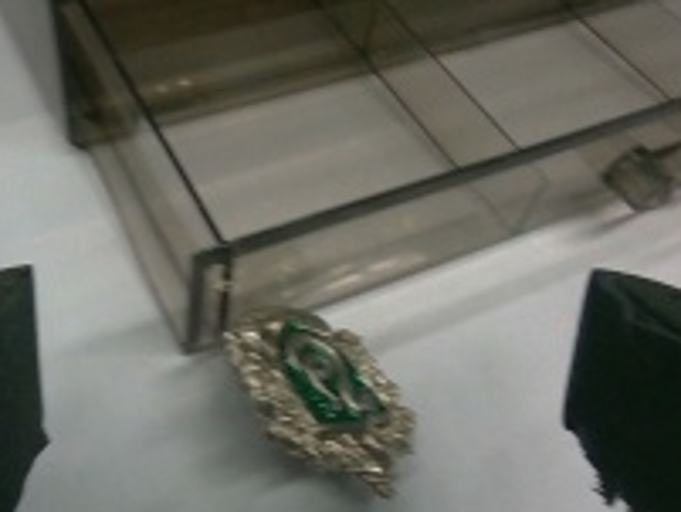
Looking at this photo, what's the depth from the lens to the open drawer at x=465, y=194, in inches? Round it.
Maybe 6 inches.
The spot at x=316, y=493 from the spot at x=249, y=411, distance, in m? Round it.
~0.02 meters
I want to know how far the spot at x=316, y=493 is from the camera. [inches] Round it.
The spot at x=316, y=493 sits about 5 inches away.
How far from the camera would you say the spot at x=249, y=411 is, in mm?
About 132 millimeters from the camera.
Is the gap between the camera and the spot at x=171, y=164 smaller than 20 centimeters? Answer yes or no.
yes
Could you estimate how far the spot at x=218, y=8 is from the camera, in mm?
I'd say 162 millimeters.
